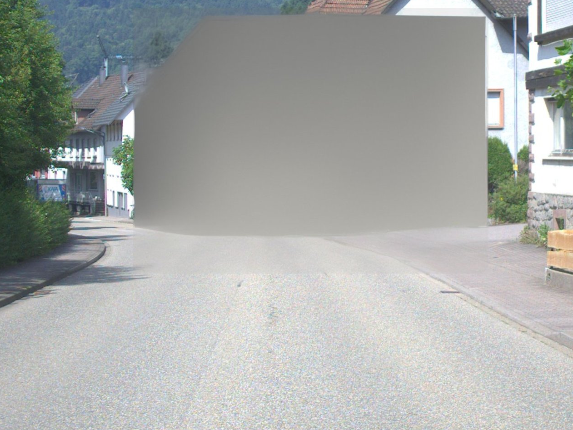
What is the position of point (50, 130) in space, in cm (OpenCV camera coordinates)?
(-822, -291, 5438)

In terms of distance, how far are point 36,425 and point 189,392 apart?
165 cm

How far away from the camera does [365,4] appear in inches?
2827

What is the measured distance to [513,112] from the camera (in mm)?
69340

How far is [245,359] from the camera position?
14.5 m

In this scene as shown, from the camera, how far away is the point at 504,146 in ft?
211

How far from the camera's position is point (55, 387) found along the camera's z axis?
509 inches

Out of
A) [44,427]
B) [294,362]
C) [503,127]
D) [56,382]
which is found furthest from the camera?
[503,127]

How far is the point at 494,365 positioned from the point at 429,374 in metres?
1.05

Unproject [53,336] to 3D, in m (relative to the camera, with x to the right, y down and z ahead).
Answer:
(-2.66, 1.38, 17.80)

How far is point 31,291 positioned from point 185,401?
1396 cm

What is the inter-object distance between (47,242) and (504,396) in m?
24.4

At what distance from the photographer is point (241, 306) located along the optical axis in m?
21.1

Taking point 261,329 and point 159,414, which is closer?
point 159,414

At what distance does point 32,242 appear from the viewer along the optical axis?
108ft

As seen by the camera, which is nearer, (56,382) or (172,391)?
(172,391)

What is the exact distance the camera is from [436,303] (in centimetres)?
2252

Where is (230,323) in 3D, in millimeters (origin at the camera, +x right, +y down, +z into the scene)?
(-661, 1279, 18419)

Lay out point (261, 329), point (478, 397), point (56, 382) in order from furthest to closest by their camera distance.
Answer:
point (261, 329), point (56, 382), point (478, 397)

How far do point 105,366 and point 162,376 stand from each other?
118 cm

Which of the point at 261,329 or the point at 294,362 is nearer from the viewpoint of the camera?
the point at 294,362

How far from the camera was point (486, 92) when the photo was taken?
69.0m

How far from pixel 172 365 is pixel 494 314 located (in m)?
7.53
